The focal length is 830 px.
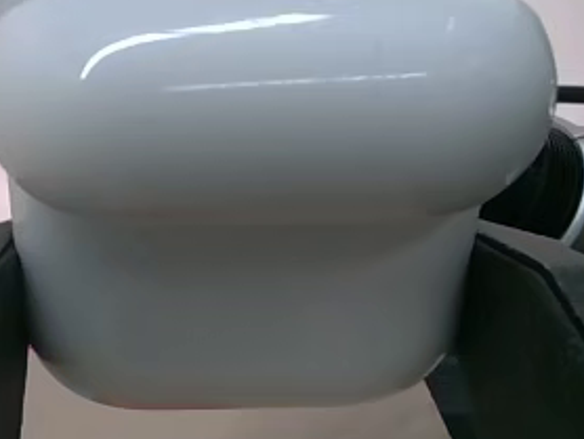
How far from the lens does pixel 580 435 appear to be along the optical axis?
2.86 inches

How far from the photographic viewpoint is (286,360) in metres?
0.092

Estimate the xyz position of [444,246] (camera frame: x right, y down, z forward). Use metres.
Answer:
(0.015, 0.003, 0.089)

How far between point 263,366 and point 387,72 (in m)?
0.037

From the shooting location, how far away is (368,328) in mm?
91

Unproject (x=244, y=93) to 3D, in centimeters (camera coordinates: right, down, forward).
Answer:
(-0.4, -1.0, 6.8)

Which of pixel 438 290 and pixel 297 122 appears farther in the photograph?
pixel 438 290

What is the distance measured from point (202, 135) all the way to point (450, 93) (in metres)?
0.021

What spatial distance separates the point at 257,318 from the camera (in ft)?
0.291

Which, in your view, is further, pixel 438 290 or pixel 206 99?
pixel 438 290

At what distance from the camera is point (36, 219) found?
0.080 meters

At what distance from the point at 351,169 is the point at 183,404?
0.129ft

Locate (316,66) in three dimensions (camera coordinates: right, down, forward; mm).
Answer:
(2, -13, 69)

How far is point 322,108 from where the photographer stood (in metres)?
0.069

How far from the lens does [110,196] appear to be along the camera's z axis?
7.0cm

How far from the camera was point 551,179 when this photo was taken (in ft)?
1.000

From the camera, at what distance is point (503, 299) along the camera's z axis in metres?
0.090

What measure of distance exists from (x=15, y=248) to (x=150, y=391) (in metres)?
0.022
